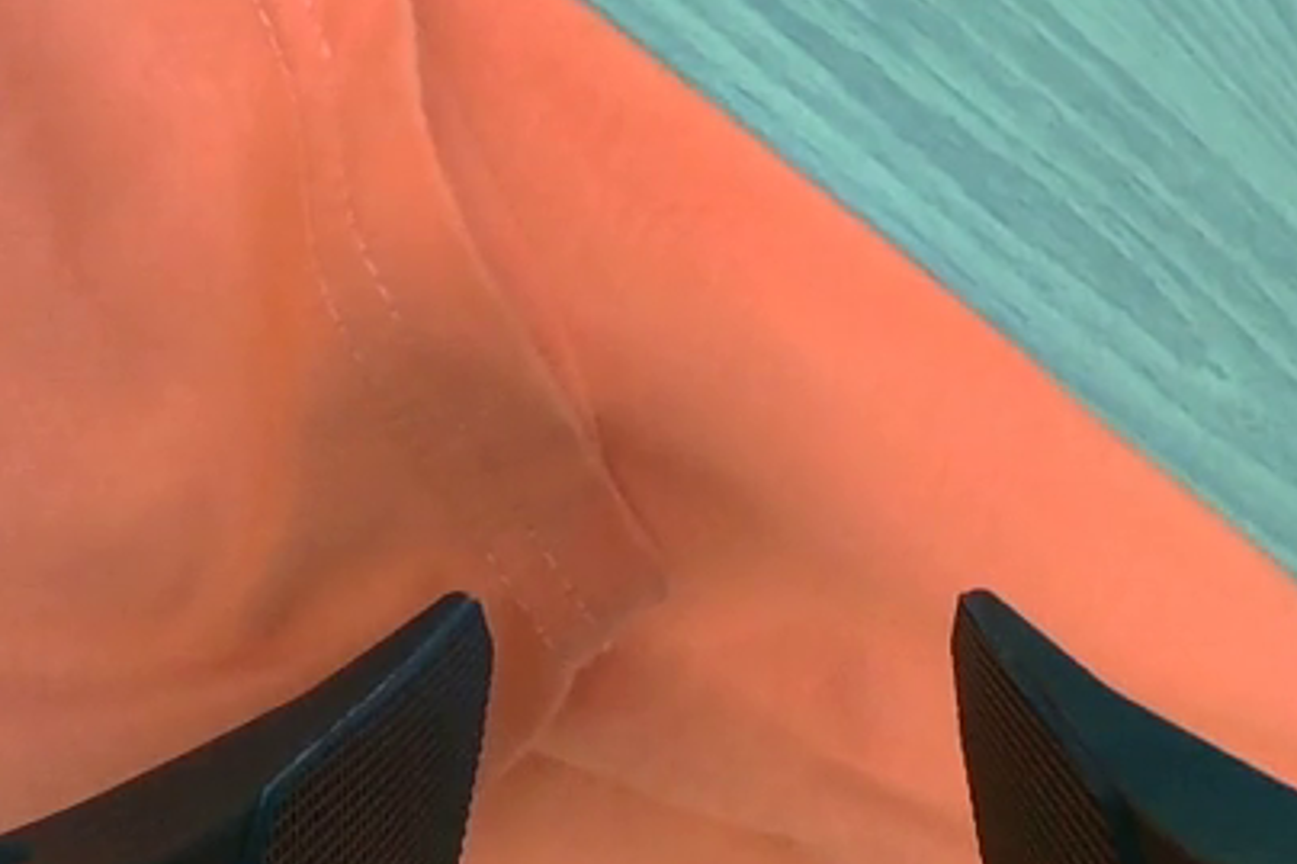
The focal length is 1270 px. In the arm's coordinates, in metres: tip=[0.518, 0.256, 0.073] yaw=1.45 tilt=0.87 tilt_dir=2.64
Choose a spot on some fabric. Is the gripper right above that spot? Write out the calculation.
Fabric: at (235, 274)
Spot straight below the gripper: (601, 563)
Error right in the picture ≈ -0.050 m
Error up in the picture ≈ 0.043 m
Picture right, in the arm's axes = (cos(yaw), sin(yaw)) = (cos(1.45), sin(1.45)) = (0.121, 0.993)
Picture up, in the arm's axes = (-sin(yaw), cos(yaw)) = (-0.993, 0.121)
Move = error right · picture right + error up · picture up = -0.050 · (0.121, 0.993) + 0.043 · (-0.993, 0.121) = (-0.049, -0.044) m
New position = tip + move = (0.518, 0.256) + (-0.049, -0.044) = (0.469, 0.212) m
Distance to move = √((-0.049)² + (-0.044)²) = 0.066 m
Lined up (within 0.02 m)? 0.066 ≥ 0.02, so no
